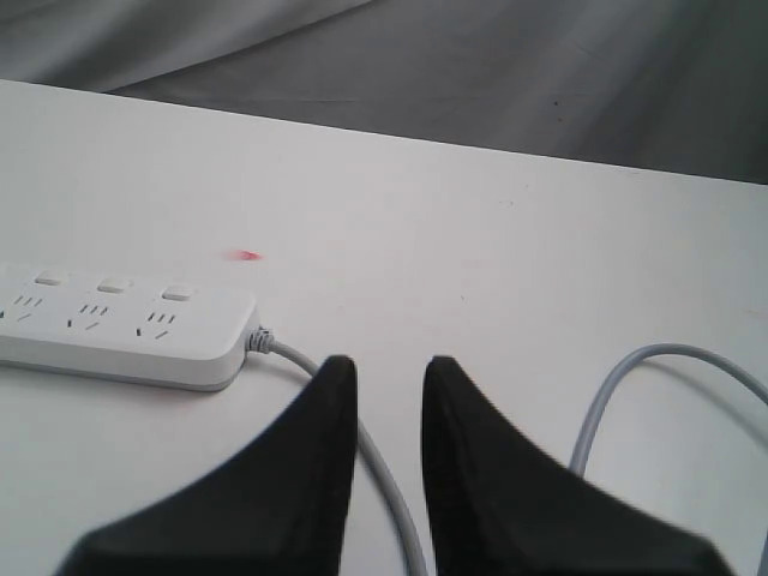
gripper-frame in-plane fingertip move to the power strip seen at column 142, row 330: 14.1 cm left, then 8.6 cm down.
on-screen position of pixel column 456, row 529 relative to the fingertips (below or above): Below.
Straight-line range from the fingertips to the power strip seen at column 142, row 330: 27.2 cm.
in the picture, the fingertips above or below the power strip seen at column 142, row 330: Below.
